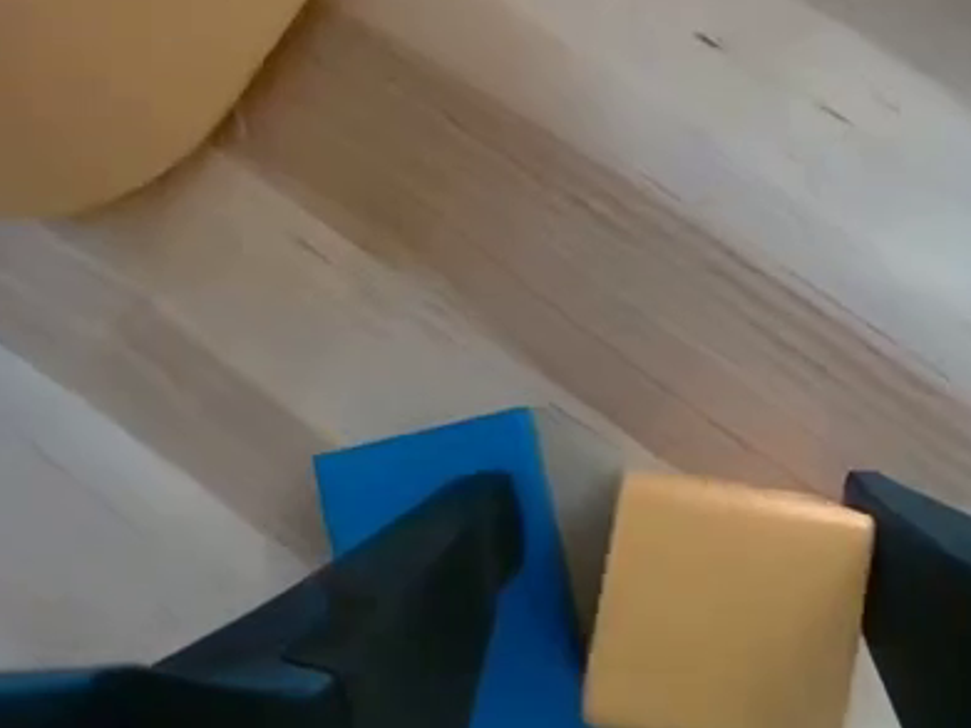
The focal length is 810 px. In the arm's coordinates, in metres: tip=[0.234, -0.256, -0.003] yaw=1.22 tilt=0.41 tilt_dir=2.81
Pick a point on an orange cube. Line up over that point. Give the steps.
Orange cube: at (726, 614)
Spot straight below the gripper: (682, 503)
Offset right in the image ≈ 0.004 m
Offset up in the image ≈ -0.010 m
Image right, in the arm's axes = (cos(yaw), sin(yaw)) = (cos(1.22), sin(1.22)) = (0.344, 0.939)
Image up, in the arm's axes = (-sin(yaw), cos(yaw)) = (-0.939, 0.344)
Move = offset right · image right + offset up · image up = 0.004 · (0.344, 0.939) + (-0.010) · (-0.939, 0.344) = (0.011, 0.000) m
Goal = tip + move = (0.234, -0.256) + (0.011, 0.000) = (0.245, -0.256) m
Length of the move = √(0.011² + 0.000²) = 0.011 m
Lined up before moving (within 0.02 m)? 0.011 < 0.02, so yes
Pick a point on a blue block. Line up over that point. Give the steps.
Blue block: at (535, 659)
Spot straight below the gripper: (682, 503)
Offset right in the image ≈ -0.019 m
Offset up in the image ≈ -0.021 m
Image right, in the arm's axes = (cos(yaw), sin(yaw)) = (cos(1.22), sin(1.22)) = (0.344, 0.939)
Image up, in the arm's axes = (-sin(yaw), cos(yaw)) = (-0.939, 0.344)
Move = offset right · image right + offset up · image up = -0.019 · (0.344, 0.939) + (-0.021) · (-0.939, 0.344) = (0.013, -0.025) m
Goal = tip + move = (0.234, -0.256) + (0.013, -0.025) = (0.247, -0.281) m
Length of the move = √(0.013² + (-0.025)²) = 0.028 m
Lined up before moving (within 0.02 m)? 0.028 ≥ 0.02, so no
